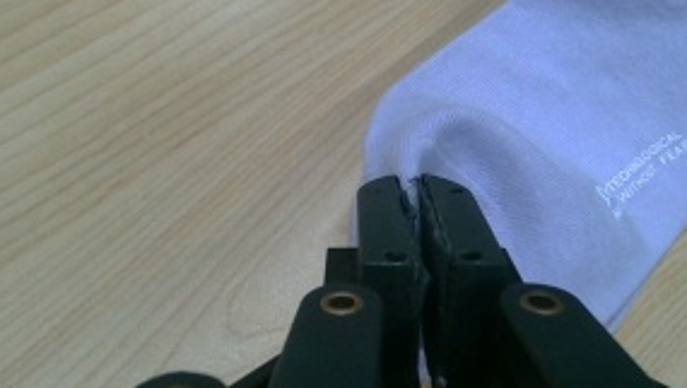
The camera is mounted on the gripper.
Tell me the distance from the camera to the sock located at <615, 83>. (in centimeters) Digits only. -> 14.5
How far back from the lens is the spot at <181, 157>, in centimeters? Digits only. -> 16.4
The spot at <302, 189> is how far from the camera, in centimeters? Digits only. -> 16.1
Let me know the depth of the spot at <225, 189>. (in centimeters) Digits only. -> 16.0
